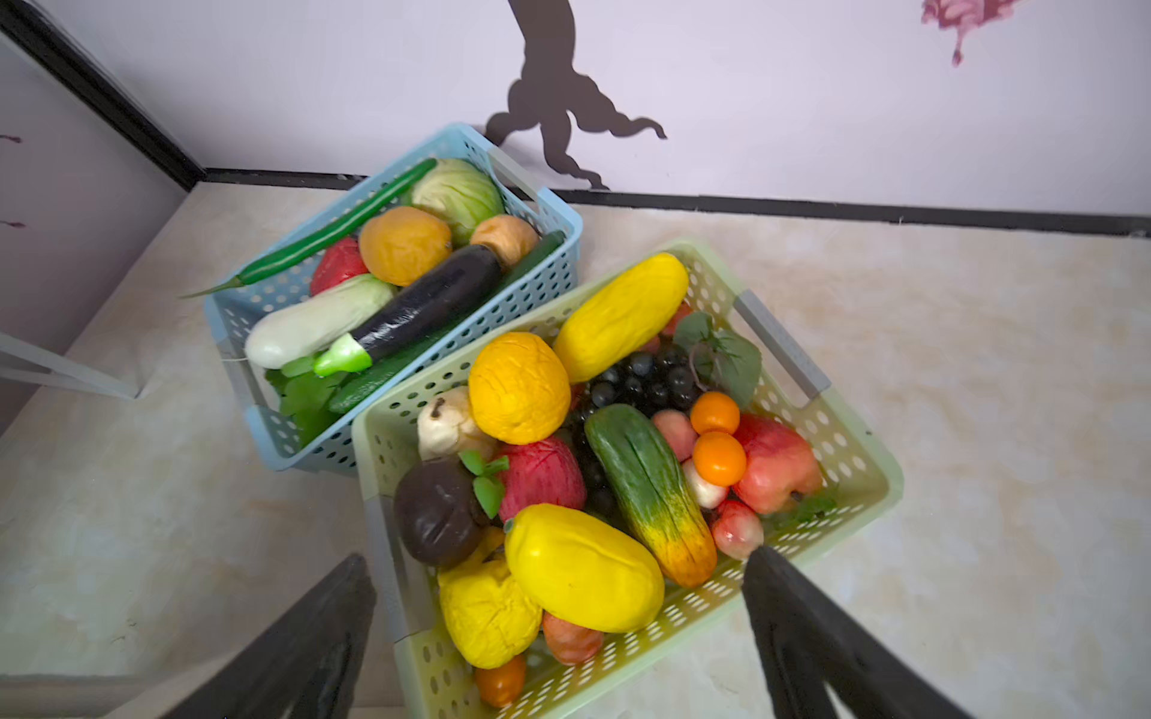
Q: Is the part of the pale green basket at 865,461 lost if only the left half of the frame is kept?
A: yes
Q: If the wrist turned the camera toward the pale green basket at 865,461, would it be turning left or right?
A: right
